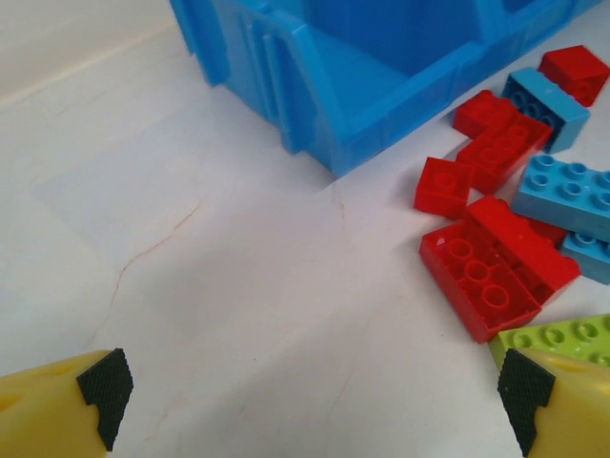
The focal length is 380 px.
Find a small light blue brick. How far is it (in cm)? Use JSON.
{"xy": [535, 94], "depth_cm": 26.6}
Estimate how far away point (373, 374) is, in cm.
20.0
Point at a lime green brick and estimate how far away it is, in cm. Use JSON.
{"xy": [583, 338], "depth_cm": 17.7}
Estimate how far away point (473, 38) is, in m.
0.27
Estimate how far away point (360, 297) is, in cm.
22.6
